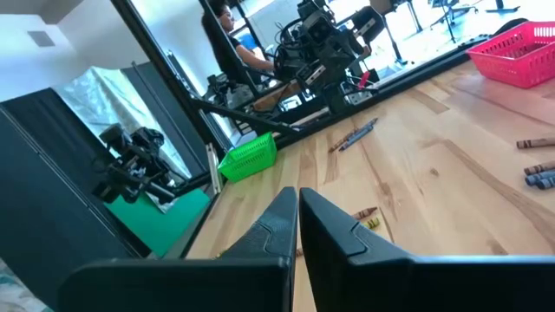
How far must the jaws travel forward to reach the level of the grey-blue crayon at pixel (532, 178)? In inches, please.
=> Approx. 6.4 inches.
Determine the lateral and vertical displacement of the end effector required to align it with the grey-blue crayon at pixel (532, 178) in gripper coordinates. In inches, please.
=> 9.7 inches right, 2.6 inches down.
